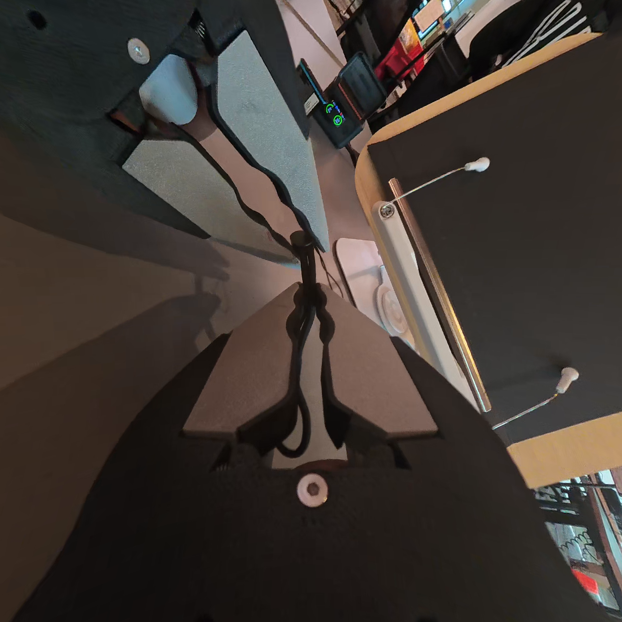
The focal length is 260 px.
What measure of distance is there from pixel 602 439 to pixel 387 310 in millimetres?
218

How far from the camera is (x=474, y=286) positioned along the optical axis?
8.76 inches

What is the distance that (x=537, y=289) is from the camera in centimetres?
21.6

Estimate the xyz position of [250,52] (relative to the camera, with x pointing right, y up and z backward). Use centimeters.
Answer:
(-2.1, 9.2, -9.3)

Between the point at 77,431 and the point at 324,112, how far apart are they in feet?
1.524

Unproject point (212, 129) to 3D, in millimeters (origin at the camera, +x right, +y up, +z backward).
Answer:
(-52, 95, -137)

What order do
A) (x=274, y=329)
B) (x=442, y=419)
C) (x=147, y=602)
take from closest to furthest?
(x=147, y=602), (x=442, y=419), (x=274, y=329)

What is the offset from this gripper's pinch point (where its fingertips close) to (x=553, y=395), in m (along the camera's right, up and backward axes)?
(0.203, -0.084, -0.064)

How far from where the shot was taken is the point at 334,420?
7.3 cm

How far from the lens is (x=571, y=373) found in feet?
0.686

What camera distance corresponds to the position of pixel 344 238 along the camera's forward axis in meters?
0.339

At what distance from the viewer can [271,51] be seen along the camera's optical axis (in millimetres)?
95

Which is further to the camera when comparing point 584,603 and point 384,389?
point 384,389

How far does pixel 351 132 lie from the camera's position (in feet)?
1.324

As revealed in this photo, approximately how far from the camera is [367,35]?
1938 mm

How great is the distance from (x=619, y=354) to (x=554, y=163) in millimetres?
163

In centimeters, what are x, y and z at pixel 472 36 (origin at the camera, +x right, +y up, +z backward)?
(194.0, 330.8, -314.1)

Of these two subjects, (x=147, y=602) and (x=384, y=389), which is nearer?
(x=147, y=602)

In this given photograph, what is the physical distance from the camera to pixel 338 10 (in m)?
4.218

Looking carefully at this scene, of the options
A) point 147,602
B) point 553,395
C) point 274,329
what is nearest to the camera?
point 147,602

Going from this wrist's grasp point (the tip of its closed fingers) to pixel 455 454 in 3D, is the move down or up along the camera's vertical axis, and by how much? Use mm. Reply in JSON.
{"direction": "down", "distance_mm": 47}

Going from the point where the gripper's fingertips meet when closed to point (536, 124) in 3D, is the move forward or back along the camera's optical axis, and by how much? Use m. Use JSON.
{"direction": "forward", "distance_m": 0.061}

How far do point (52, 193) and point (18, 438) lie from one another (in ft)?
0.377

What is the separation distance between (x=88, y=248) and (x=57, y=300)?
0.104 ft

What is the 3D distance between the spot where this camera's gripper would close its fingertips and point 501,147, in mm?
210

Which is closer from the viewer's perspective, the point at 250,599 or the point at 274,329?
the point at 250,599

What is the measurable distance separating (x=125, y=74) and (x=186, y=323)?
0.378 ft
